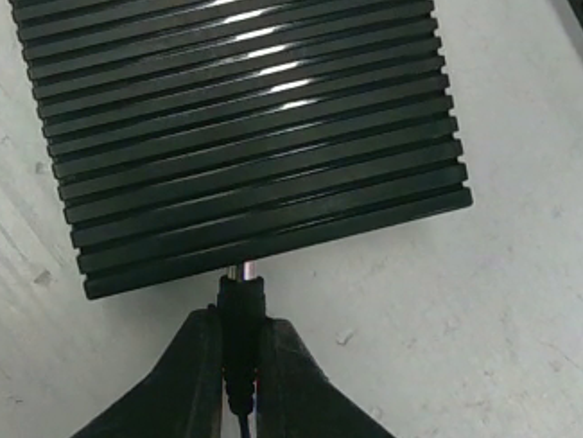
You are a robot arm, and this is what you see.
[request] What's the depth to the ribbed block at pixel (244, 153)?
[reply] 0.124 metres
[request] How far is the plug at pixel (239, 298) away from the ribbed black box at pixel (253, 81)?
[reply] 0.037 metres
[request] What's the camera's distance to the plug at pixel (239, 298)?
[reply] 0.133 metres
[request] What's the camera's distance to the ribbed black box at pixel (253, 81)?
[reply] 0.123 metres
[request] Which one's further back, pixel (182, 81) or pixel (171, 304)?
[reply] pixel (171, 304)
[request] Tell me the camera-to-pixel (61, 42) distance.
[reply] 0.118 metres
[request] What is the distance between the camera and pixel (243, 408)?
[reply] 0.137 metres
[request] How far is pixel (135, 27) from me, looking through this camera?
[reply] 0.119 metres
